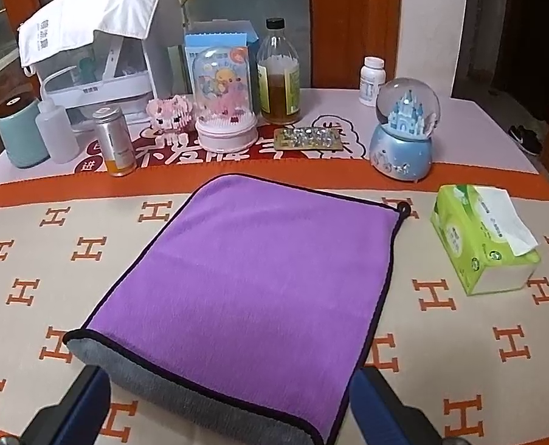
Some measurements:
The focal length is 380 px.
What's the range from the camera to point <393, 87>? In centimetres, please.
Its depth is about 51.1 cm.
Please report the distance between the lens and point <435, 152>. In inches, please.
Point <435, 152> sits about 24.7 in away.
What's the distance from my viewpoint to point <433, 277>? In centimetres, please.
Its depth is about 42.5 cm.
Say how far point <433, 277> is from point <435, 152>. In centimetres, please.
approx 29.8 cm
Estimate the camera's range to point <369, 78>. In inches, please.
About 27.9 in from the camera.
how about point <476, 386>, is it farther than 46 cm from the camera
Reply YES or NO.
NO
